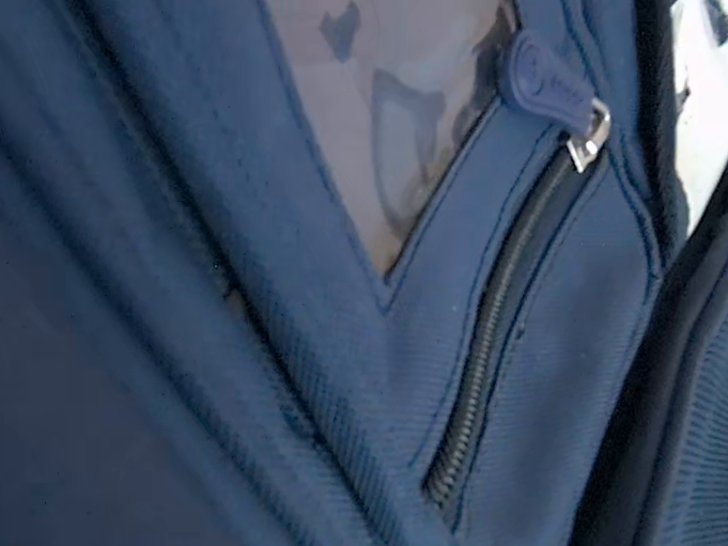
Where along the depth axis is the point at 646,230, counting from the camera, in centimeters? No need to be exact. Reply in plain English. Somewhere near 19 cm.
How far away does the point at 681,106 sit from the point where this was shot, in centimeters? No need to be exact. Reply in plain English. 20 cm from the camera.
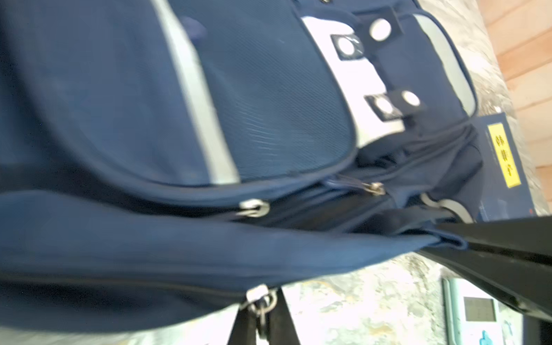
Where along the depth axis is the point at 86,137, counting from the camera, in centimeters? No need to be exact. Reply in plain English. Somewhere near 8 cm.
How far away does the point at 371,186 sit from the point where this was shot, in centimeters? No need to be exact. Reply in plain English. 15 cm from the camera.
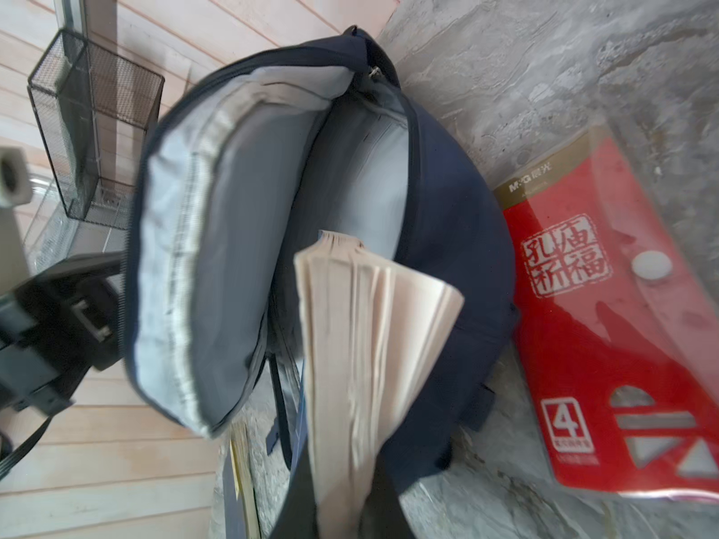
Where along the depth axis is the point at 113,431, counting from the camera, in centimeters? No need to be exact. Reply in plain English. Somewhere near 62 cm.
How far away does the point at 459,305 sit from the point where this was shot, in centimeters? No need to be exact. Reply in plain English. 7 cm from the camera.
